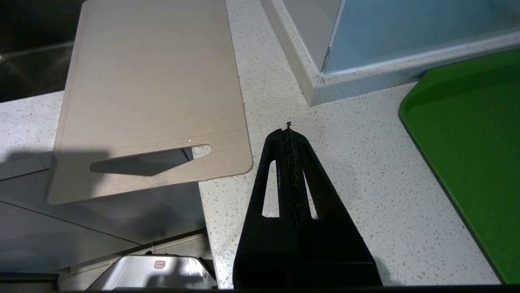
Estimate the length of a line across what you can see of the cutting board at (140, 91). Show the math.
Real size ≈ 24.2 cm
Endpoints: (63, 104), (237, 75)
Size in the image = √((237 − 63)² + (104 − 75)²) = 176 px
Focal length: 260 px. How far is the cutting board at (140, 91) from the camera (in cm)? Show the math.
Distance = focal length × real size / size in the image = 260 × 24.2 / 176 = 35.8 cm
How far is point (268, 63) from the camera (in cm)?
39.9
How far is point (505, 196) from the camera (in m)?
0.310
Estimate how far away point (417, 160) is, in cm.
33.3
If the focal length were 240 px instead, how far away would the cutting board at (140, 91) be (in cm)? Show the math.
Distance = focal length × real size / size in the image = 240 × 24.2 / 176 = 33.0 cm
